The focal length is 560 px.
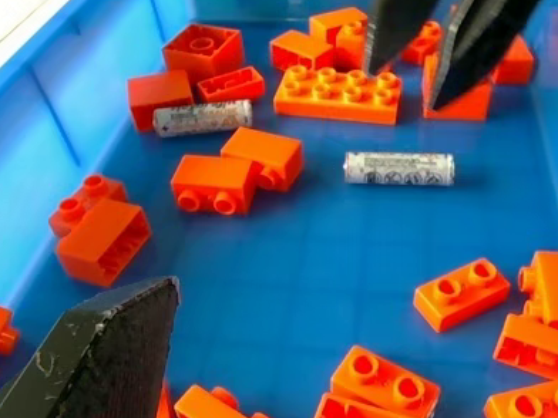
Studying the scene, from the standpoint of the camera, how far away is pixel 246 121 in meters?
0.27

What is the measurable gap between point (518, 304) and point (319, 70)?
0.17 m

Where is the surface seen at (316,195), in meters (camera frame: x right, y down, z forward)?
(0.017, -0.005, 0.243)

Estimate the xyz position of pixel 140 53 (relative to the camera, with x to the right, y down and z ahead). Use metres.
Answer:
(-0.073, -0.082, 0.310)

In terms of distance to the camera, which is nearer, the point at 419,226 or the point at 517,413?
the point at 517,413

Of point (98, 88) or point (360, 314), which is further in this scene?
point (98, 88)

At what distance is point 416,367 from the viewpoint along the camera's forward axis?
0.582ft

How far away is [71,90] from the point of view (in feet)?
0.82

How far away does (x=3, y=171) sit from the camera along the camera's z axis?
0.21 metres

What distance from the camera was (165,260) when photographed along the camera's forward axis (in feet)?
0.72

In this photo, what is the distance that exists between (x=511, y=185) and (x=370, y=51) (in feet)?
0.28

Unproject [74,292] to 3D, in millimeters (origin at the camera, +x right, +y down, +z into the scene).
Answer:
(-75, 31, 212)

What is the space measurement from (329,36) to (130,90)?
11.6 centimetres

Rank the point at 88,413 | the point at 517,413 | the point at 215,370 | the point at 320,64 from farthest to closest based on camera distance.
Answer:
the point at 320,64, the point at 215,370, the point at 517,413, the point at 88,413

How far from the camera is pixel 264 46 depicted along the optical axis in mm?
344

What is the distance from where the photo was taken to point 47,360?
66 millimetres

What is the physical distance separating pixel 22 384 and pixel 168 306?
0.03 metres

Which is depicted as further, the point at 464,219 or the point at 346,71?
the point at 346,71

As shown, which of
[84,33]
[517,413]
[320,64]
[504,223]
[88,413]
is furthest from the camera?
[320,64]

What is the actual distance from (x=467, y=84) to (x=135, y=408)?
17.2cm

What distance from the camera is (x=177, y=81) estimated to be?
0.29m

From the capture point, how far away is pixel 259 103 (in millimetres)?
297

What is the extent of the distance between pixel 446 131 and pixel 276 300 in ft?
0.42
